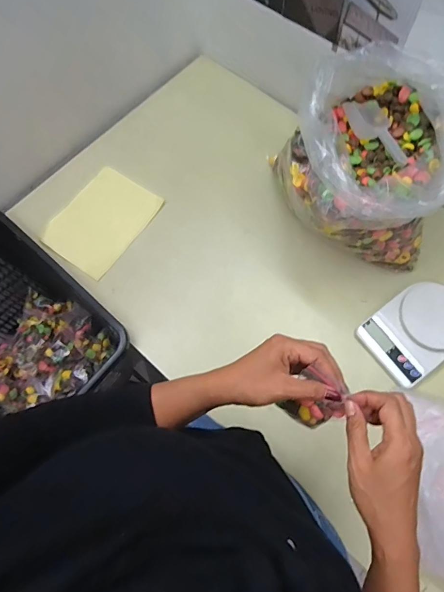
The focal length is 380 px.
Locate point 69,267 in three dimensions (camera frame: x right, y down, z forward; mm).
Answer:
(-296, -56, 767)

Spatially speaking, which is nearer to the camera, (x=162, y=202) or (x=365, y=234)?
(x=365, y=234)

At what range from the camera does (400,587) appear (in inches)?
12.72

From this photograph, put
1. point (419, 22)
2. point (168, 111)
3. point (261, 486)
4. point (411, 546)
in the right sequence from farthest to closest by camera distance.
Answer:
1. point (168, 111)
2. point (419, 22)
3. point (411, 546)
4. point (261, 486)

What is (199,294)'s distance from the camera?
2.376 ft

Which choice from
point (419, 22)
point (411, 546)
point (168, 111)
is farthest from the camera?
point (168, 111)

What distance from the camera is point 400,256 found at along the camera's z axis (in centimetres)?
64.4

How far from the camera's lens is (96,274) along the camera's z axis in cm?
75.4

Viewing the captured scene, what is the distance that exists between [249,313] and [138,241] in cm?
26.5

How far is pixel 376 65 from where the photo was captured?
0.536 m

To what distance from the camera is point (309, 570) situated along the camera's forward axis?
0.745 ft

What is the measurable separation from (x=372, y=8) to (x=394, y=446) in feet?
2.011

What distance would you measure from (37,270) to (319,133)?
0.736m

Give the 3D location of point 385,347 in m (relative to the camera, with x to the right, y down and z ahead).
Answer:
(0.281, 0.089, 0.645)

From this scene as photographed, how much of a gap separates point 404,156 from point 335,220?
0.157 metres

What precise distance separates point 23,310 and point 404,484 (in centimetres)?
93.6

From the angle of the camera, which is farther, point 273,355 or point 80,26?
point 80,26

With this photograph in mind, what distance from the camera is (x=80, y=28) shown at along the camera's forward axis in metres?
0.728

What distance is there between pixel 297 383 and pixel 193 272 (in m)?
0.396

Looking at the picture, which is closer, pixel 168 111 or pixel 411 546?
pixel 411 546

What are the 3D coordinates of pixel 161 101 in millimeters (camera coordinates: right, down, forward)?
(-143, -464, 911)

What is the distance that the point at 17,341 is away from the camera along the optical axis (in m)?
0.927

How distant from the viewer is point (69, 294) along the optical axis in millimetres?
1036
